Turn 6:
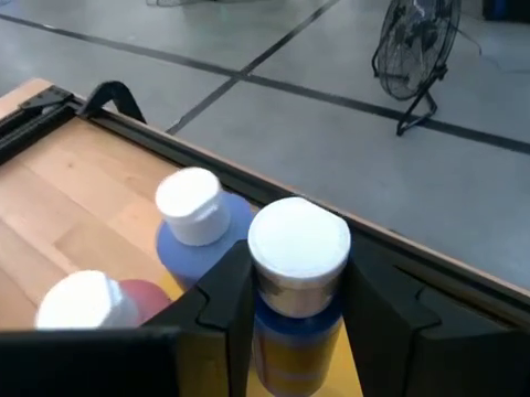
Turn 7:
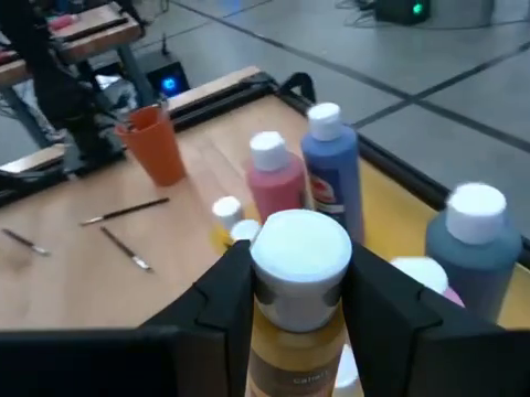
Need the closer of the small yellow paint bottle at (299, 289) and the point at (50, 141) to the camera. The small yellow paint bottle at (299, 289).
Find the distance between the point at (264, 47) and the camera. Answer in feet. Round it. 12 feet.
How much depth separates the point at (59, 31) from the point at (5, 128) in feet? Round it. 2 feet.
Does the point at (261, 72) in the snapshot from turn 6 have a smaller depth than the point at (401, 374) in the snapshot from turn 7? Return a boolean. False
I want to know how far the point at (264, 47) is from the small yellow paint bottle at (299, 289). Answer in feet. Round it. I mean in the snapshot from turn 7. 13 feet.
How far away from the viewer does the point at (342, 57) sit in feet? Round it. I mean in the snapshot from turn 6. 7 feet.
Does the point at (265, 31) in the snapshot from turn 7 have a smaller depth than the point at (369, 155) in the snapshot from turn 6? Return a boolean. False
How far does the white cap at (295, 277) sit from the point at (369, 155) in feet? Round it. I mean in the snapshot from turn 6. 5 feet.
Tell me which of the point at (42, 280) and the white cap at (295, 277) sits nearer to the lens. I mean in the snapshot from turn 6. The white cap at (295, 277).
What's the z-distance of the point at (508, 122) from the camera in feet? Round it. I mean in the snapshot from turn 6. 5 feet.
